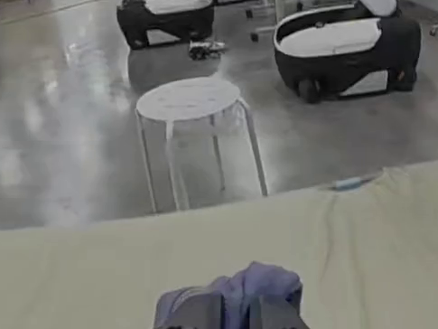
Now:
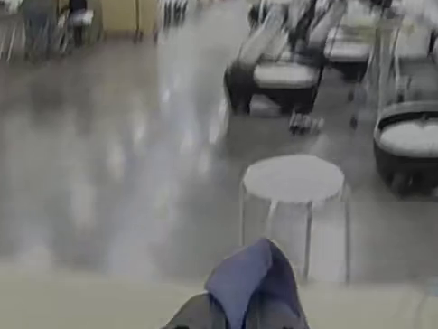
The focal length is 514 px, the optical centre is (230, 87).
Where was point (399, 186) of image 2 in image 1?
[306, 92]
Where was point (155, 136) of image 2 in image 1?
[68, 88]
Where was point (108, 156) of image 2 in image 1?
[25, 117]
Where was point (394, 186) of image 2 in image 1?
[301, 93]
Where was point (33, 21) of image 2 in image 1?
out of view
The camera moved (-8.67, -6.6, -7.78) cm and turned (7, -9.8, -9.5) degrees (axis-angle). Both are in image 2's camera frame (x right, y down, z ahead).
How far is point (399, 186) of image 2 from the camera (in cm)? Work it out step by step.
Same point in image 1: (306, 92)
Lens distortion: too large to triangulate
Depth by eye ≈ 242.4 cm
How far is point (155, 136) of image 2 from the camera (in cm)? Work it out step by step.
Same point in image 1: (68, 88)
Lens distortion: too large to triangulate
Depth by eye ≈ 361.7 cm
